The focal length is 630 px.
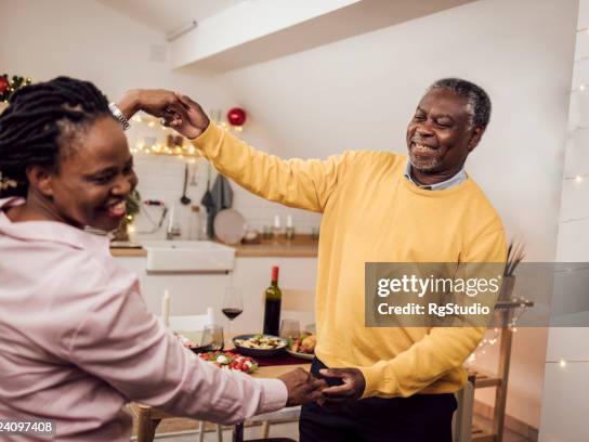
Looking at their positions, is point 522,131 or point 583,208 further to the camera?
point 522,131

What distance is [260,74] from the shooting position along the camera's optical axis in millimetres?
4474

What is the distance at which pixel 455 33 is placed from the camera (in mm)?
2828

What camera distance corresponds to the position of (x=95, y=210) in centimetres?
103

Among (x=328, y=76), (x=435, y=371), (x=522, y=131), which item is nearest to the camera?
(x=435, y=371)

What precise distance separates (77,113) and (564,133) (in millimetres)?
2517

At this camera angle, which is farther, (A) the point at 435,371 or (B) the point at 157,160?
(B) the point at 157,160

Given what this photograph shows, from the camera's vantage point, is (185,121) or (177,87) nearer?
(185,121)

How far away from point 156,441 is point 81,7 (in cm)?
326

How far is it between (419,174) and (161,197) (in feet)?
12.3

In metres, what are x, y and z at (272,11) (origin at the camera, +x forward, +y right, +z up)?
(3.38, -0.12, 1.12)

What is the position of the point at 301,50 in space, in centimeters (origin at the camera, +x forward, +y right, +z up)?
(370, 4, 100)

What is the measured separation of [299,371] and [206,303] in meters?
3.31

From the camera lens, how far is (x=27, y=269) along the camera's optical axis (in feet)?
3.20

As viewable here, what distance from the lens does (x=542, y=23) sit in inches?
99.0

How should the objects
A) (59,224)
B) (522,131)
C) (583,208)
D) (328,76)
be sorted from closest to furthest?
(59,224) < (583,208) < (522,131) < (328,76)

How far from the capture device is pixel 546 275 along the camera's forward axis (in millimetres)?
3694

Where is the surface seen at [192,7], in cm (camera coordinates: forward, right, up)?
(418, -67, 141)

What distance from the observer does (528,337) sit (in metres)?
3.93

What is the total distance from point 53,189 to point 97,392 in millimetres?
345

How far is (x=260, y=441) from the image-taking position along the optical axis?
7.85 ft

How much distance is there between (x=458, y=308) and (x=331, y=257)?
0.37 metres

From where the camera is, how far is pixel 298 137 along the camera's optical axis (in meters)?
4.82
